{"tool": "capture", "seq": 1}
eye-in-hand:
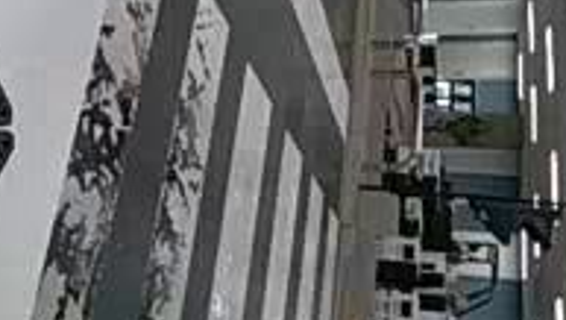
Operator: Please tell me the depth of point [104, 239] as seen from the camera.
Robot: About 2.02 meters
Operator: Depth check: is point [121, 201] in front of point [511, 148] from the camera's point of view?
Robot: Yes
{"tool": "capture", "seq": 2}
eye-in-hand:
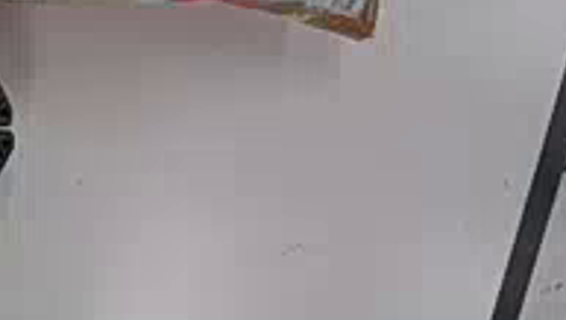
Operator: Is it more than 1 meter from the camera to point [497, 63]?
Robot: No
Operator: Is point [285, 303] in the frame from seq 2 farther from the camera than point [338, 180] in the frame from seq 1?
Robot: No
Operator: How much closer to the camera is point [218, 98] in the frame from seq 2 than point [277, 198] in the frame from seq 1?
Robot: 3.83 meters
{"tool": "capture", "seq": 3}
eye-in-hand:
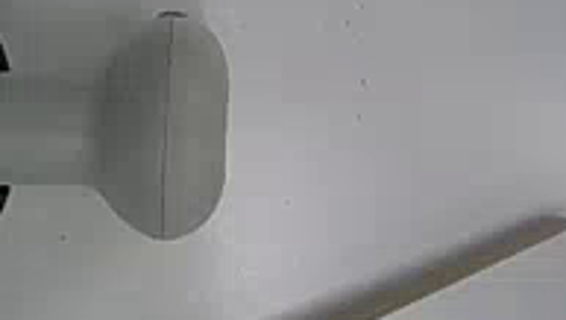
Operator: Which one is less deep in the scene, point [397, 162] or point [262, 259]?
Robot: Point [262, 259]
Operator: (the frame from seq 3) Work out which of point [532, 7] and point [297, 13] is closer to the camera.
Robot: Point [297, 13]
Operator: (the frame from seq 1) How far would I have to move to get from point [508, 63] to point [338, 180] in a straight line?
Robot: About 6.35 meters
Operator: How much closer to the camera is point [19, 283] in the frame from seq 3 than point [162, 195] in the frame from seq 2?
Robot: 0.05 meters
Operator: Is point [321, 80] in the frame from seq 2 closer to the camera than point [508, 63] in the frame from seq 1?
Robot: Yes
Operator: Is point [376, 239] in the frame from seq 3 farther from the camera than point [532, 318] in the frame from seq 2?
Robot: No
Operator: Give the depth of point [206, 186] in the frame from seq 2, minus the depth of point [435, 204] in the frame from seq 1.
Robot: -9.25 meters
